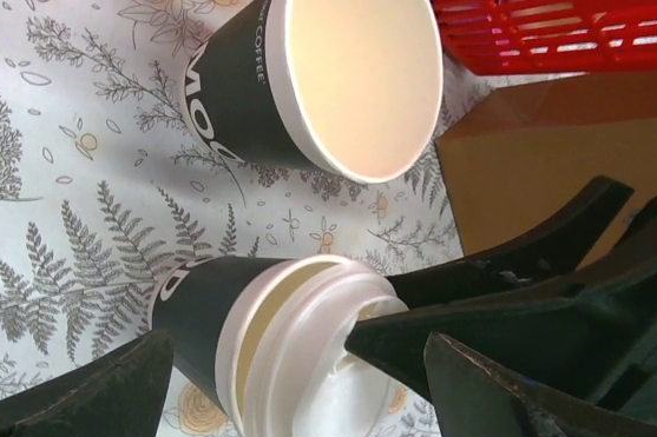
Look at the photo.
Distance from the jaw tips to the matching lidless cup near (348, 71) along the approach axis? 107 mm
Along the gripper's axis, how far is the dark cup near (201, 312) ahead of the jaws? 33 mm
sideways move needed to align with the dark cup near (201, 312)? Left 42 mm
